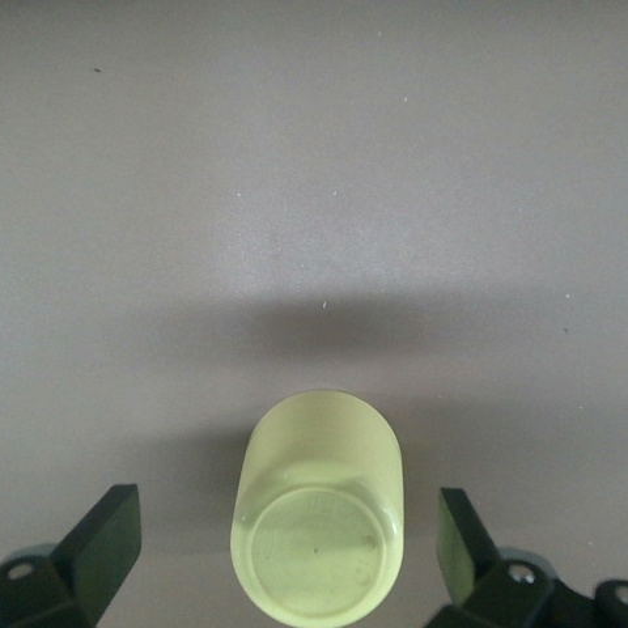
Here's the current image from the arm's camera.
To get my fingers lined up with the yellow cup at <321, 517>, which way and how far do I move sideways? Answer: Close to 0.9 cm to the right.
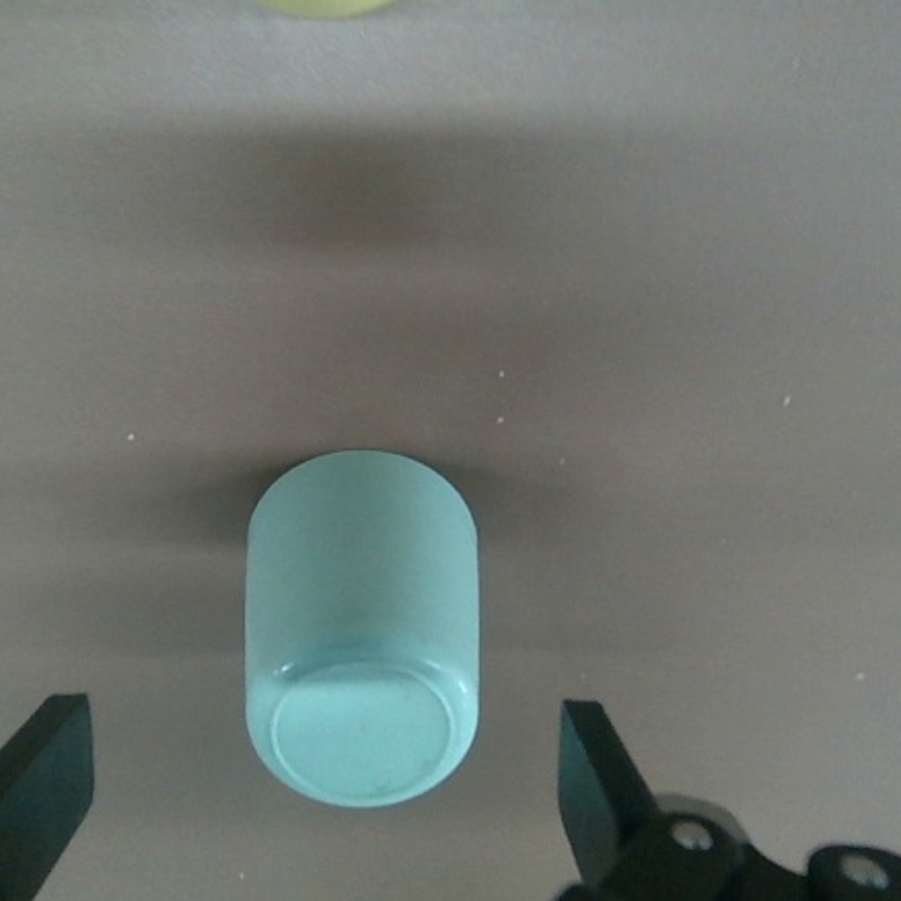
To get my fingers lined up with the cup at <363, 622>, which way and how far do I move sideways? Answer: Close to 0.6 cm to the right.
